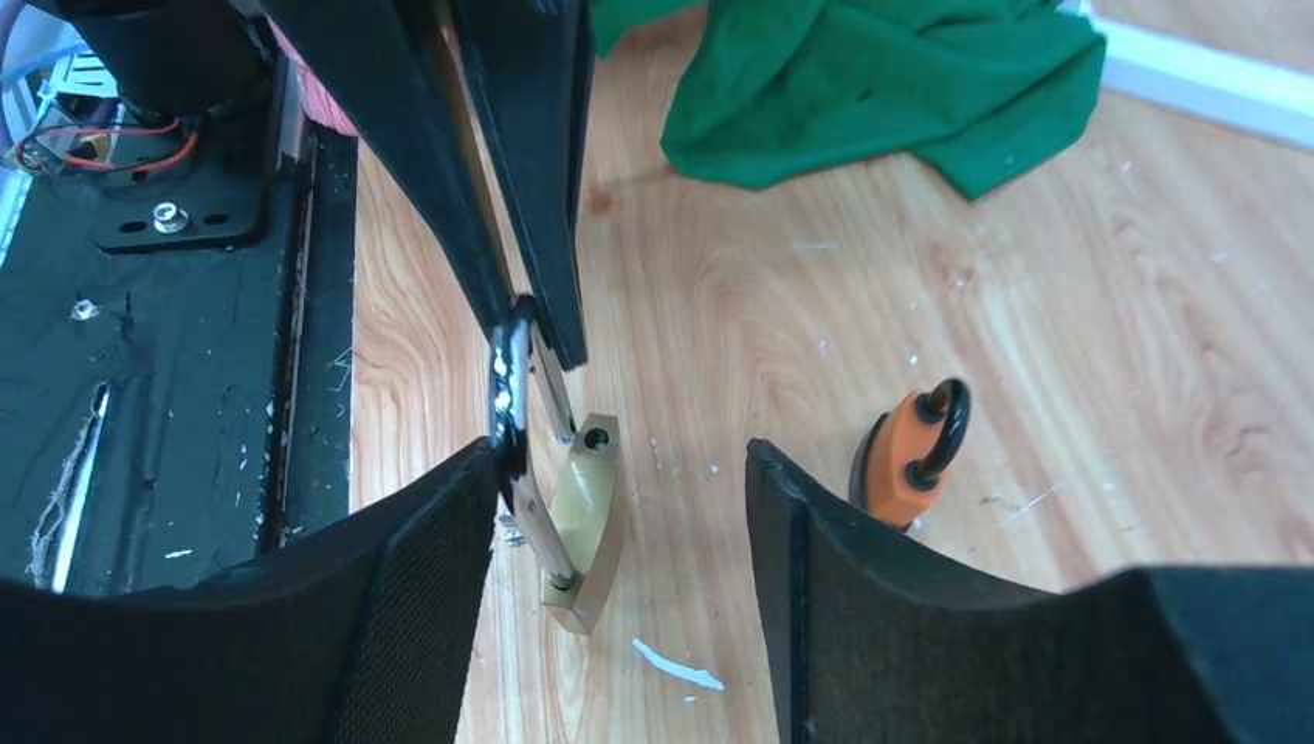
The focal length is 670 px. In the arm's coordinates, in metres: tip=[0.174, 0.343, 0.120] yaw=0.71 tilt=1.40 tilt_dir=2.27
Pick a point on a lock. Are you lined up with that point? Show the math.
Lock: at (581, 510)
Going straight down, the gripper lands at: (614, 571)
Error right in the picture ≈ -0.009 m
Error up in the picture ≈ -0.001 m
Picture right, in the arm's axes = (cos(yaw), sin(yaw)) = (cos(0.71), sin(0.71)) = (0.758, 0.652)
Picture up, in the arm's axes = (-sin(yaw), cos(yaw)) = (-0.652, 0.758)
Move = error right · picture right + error up · picture up = -0.009 · (0.758, 0.652) + (-0.001) · (-0.652, 0.758) = (-0.006, -0.007) m
Target = tip + move = (0.174, 0.343) + (-0.006, -0.007) = (0.168, 0.336) m
Distance to move = √((-0.006)² + (-0.007)²) = 0.009 m
Lined up (within 0.02 m)? 0.009 < 0.02, so yes
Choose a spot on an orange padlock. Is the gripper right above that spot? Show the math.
Orange padlock: at (914, 437)
Going straight down, the gripper lands at: (614, 571)
Error right in the picture ≈ 0.100 m
Error up in the picture ≈ 0.035 m
Picture right, in the arm's axes = (cos(yaw), sin(yaw)) = (cos(0.71), sin(0.71)) = (0.758, 0.652)
Picture up, in the arm's axes = (-sin(yaw), cos(yaw)) = (-0.652, 0.758)
Move = error right · picture right + error up · picture up = 0.100 · (0.758, 0.652) + 0.035 · (-0.652, 0.758) = (0.053, 0.092) m
Target = tip + move = (0.174, 0.343) + (0.053, 0.092) = (0.227, 0.435) m
Distance to move = √(0.053² + 0.092²) = 0.106 m
Lined up (within 0.02 m)? 0.106 ≥ 0.02, so no
